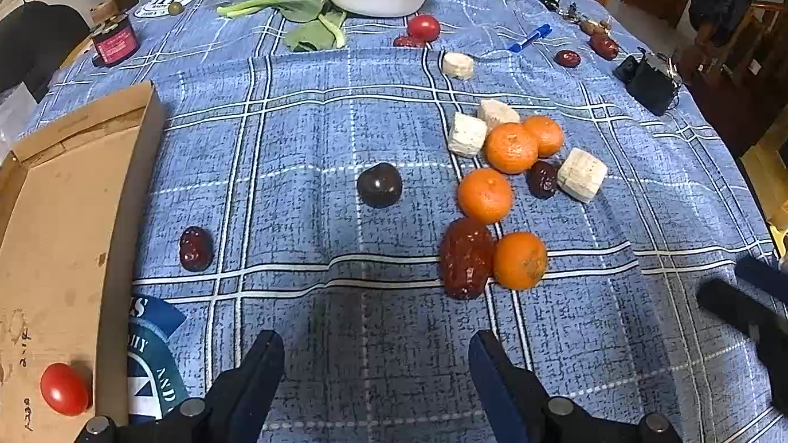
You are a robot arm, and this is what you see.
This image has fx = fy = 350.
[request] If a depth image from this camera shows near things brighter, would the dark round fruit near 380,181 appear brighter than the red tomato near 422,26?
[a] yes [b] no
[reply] [a] yes
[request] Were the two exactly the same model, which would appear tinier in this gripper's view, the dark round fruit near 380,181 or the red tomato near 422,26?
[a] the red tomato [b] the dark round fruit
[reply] [a] the red tomato
